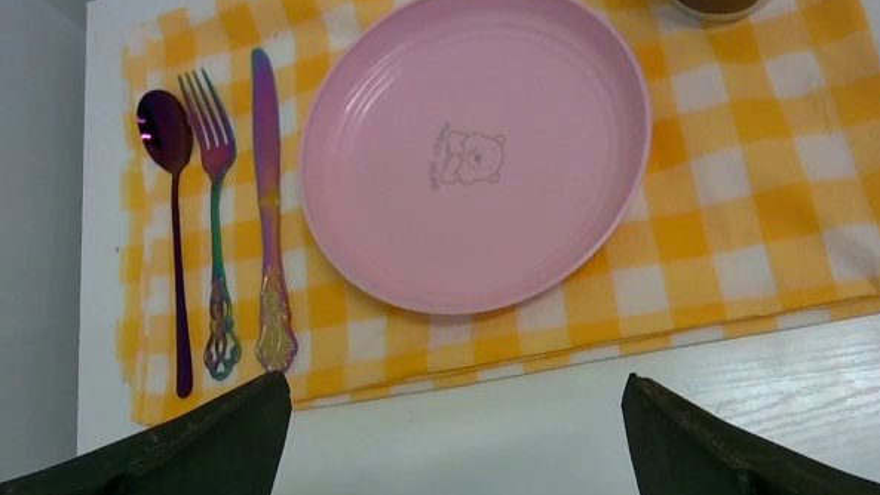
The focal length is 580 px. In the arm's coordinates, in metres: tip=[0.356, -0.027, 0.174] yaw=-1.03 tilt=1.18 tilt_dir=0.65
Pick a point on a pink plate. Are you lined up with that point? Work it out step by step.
Pink plate: at (477, 145)
Where the gripper would land if lowered straight down: (546, 440)
Gap right in the picture ≈ -0.032 m
Gap up in the picture ≈ 0.168 m
Picture right, in the arm's axes = (cos(yaw), sin(yaw)) = (cos(-1.03), sin(-1.03)) = (0.515, -0.857)
Picture up, in the arm's axes = (-sin(yaw), cos(yaw)) = (0.857, 0.515)
Move = gap right * picture right + gap up * picture up = -0.032 * (0.515, -0.857) + 0.168 * (0.857, 0.515) = (0.127, 0.114) m
New position = tip + move = (0.356, -0.027) + (0.127, 0.114) = (0.483, 0.087) m
Length of the move = sqrt(0.127^2 + 0.114^2) = 0.171 m
Lined up (within 0.02 m)? 0.171 >= 0.02, so no
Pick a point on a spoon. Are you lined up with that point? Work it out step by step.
Spoon: at (163, 126)
Where the gripper would land if lowered straight down: (546, 440)
Gap right in the picture ≈ -0.247 m
Gap up in the picture ≈ 0.212 m
Picture right, in the arm's axes = (cos(yaw), sin(yaw)) = (cos(-1.03), sin(-1.03)) = (0.515, -0.857)
Picture up, in the arm's axes = (-sin(yaw), cos(yaw)) = (0.857, 0.515)
Move = gap right * picture right + gap up * picture up = -0.247 * (0.515, -0.857) + 0.212 * (0.857, 0.515) = (0.054, 0.321) m
New position = tip + move = (0.356, -0.027) + (0.054, 0.321) = (0.410, 0.294) m
Length of the move = sqrt(0.054^2 + 0.321^2) = 0.326 m
Lined up (within 0.02 m)? 0.326 >= 0.02, so no
